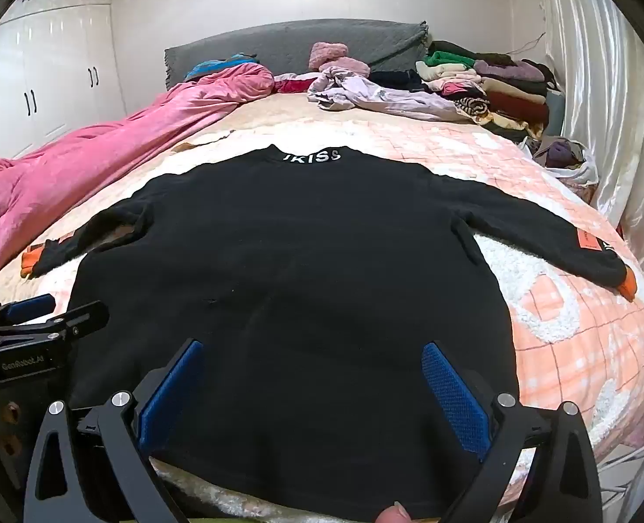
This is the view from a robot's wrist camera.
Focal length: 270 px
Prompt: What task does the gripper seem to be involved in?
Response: It seems to be folding or laying out a garment.

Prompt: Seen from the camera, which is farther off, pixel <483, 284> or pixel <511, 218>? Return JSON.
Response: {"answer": "pixel <511, 218>"}

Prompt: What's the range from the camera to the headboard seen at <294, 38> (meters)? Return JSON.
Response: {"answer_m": 1.502}

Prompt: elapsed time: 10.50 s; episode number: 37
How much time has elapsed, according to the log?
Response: 10.50 s

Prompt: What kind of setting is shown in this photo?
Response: It is a bedroom, seen from beside a bed.

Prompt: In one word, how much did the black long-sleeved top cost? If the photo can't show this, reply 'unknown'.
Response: Unknown

